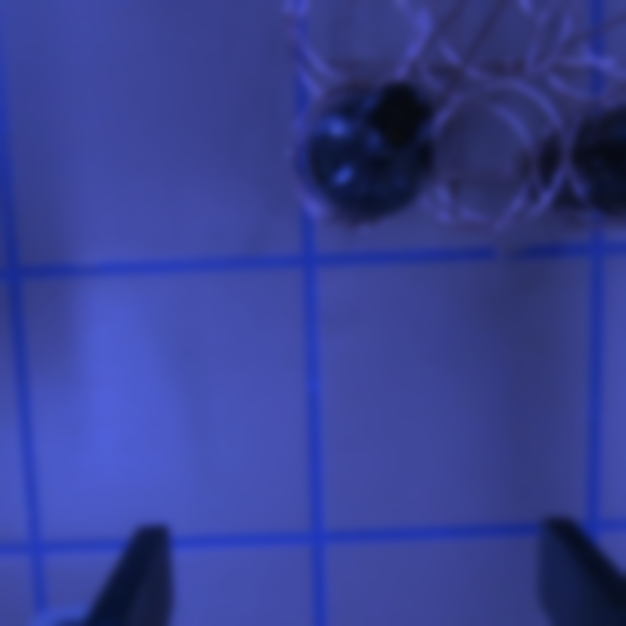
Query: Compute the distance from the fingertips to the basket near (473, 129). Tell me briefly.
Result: 0.404 m.
